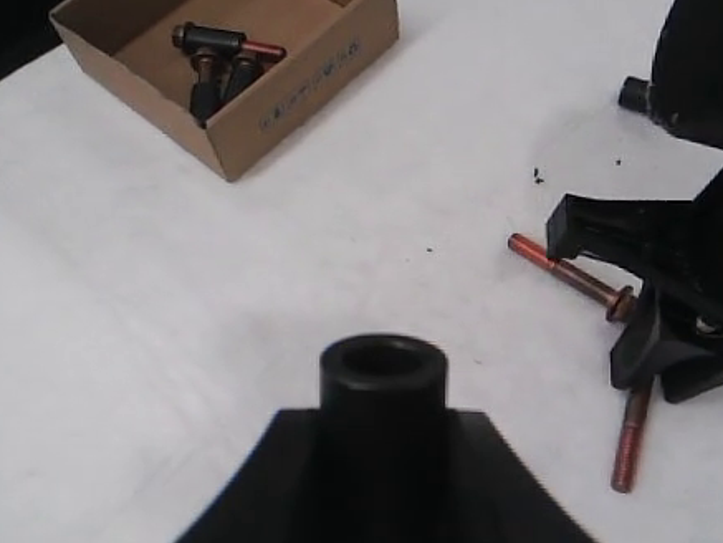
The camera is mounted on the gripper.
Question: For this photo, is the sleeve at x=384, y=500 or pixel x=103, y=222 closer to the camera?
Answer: The sleeve at x=384, y=500.

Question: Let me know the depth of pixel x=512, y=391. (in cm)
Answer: Around 39.3 cm.

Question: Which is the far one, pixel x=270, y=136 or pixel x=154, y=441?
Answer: Pixel x=270, y=136.

